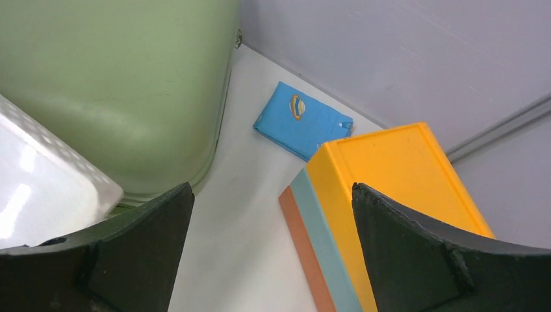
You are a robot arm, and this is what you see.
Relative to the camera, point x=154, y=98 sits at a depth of 0.29 m.
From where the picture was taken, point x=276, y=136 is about 0.56 m away.
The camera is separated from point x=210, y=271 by 0.44 m.
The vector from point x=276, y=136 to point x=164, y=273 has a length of 0.46 m.
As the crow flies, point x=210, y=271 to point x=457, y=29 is 0.56 m.
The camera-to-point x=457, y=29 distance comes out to 0.46 m.
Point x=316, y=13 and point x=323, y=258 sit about 0.45 m from each other.
